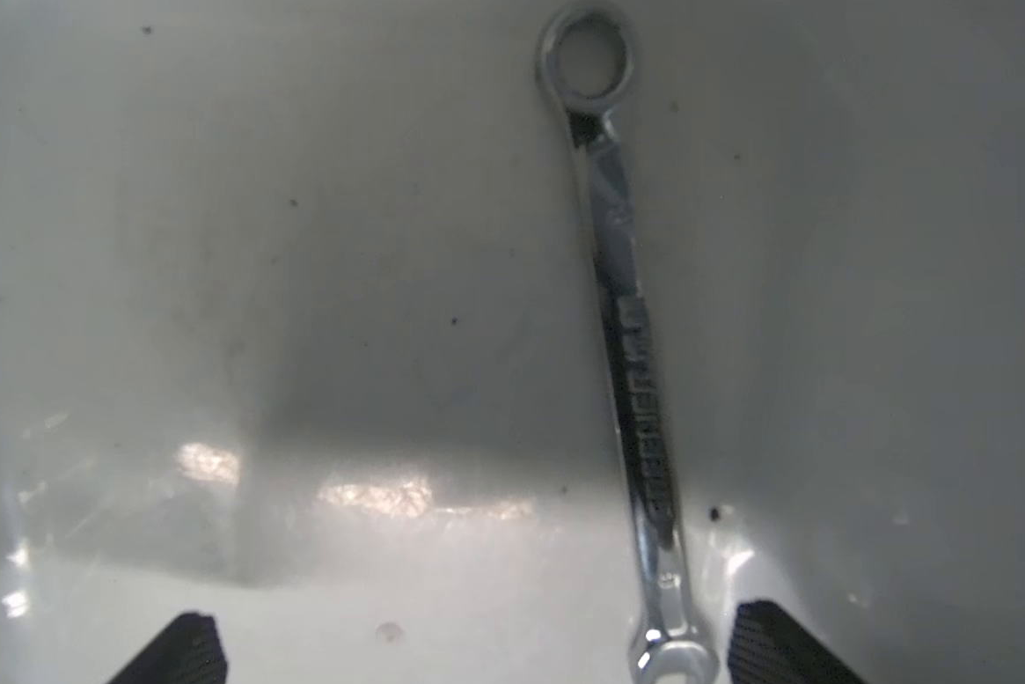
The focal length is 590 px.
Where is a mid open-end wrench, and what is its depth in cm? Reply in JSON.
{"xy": [666, 652], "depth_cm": 12.0}
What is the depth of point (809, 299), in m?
0.101
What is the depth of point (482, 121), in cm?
8.8
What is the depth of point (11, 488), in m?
0.103
